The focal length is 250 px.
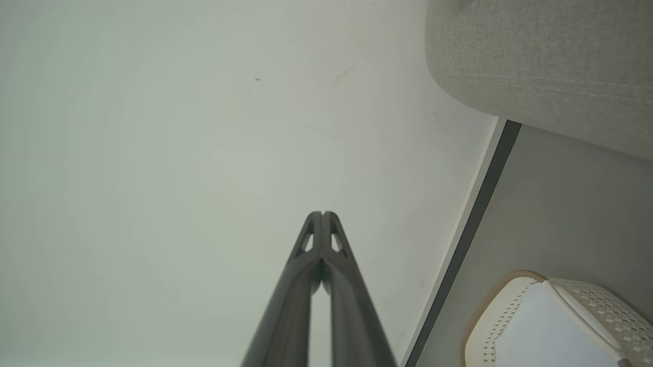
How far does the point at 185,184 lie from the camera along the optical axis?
0.575 m

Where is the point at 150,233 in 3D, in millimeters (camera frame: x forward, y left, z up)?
(627, 447, -77)

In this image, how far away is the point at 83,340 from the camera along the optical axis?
0.784 metres

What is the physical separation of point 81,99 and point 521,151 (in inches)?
37.87

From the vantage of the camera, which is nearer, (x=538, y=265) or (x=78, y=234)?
(x=538, y=265)

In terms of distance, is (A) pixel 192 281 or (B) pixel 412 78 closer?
(B) pixel 412 78

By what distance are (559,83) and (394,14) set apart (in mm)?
391

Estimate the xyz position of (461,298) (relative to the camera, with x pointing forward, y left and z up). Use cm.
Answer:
(73.6, -41.2, -28.9)

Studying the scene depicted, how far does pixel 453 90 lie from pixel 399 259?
19.40 inches

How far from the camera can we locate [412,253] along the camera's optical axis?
69.9cm

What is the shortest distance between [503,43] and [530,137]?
459mm

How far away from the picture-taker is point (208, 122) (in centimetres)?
51.9

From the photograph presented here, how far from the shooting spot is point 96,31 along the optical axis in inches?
16.98

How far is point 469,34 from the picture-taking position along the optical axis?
246 mm

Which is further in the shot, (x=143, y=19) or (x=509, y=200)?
(x=509, y=200)

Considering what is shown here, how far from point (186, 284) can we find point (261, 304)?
22.1 centimetres

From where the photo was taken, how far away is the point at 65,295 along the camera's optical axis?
0.696 m

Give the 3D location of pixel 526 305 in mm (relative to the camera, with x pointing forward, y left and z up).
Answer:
(420, -354, -180)

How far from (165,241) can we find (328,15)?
0.643 meters

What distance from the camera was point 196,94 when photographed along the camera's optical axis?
49.4 centimetres

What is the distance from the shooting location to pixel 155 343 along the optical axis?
2.653ft

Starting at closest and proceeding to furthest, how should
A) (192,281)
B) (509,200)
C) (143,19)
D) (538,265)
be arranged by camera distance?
(143,19)
(538,265)
(509,200)
(192,281)

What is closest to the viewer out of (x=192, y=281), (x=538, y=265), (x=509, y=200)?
(x=538, y=265)
